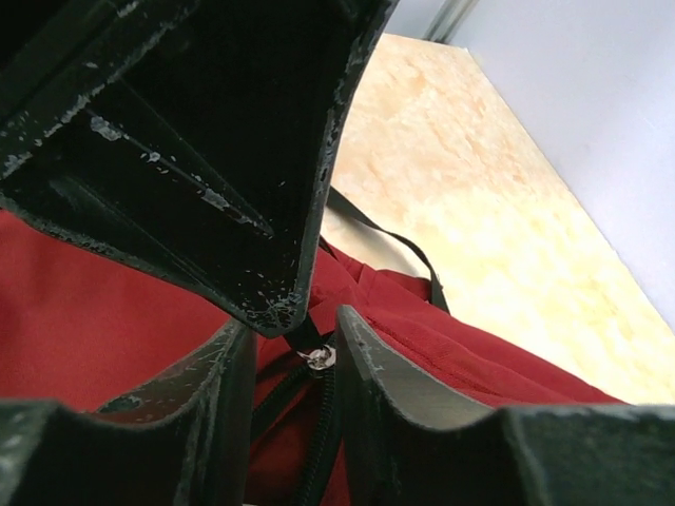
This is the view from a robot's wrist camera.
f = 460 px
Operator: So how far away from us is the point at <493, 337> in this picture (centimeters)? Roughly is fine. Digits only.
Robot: 29
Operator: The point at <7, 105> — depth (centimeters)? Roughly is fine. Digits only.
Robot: 6
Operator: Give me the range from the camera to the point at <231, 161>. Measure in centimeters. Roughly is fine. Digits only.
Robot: 9
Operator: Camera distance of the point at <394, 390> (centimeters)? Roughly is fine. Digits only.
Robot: 8
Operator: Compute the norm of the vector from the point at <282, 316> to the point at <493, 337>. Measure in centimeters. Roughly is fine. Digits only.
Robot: 21
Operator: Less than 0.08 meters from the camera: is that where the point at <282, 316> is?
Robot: nope
